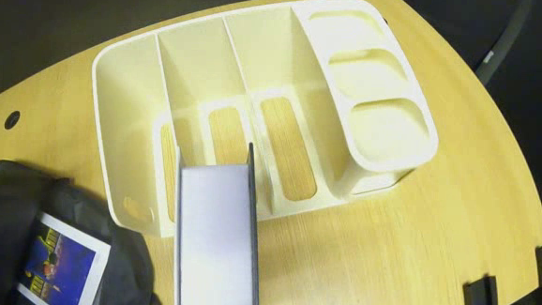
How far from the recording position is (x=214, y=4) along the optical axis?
579 millimetres

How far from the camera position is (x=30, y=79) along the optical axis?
59.6 centimetres

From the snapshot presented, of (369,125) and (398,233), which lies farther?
(398,233)

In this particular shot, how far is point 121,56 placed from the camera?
1.087 ft

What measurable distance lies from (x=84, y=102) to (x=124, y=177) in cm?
31.2

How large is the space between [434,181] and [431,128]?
7.06 inches

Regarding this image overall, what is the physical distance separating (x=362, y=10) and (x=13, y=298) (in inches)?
28.24

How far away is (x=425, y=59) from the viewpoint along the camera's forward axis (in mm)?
518

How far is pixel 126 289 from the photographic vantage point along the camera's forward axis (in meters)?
0.328

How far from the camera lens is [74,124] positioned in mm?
503

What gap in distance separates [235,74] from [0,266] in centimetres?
48.5

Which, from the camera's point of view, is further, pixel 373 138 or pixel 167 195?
pixel 167 195

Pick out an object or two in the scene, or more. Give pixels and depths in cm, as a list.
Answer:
- schoolbag (0, 230): 27.3 cm
- bookshelf (263, 99): 48.5 cm
- grey book (215, 295): 10.5 cm
- blue book (67, 272): 32.6 cm

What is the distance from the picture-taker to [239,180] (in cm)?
13.2

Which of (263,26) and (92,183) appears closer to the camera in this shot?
(263,26)

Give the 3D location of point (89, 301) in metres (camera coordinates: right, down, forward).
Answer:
(-0.244, 0.229, 0.309)

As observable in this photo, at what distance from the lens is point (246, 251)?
0.382 ft

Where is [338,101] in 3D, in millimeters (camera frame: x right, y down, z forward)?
(69, -58, 294)
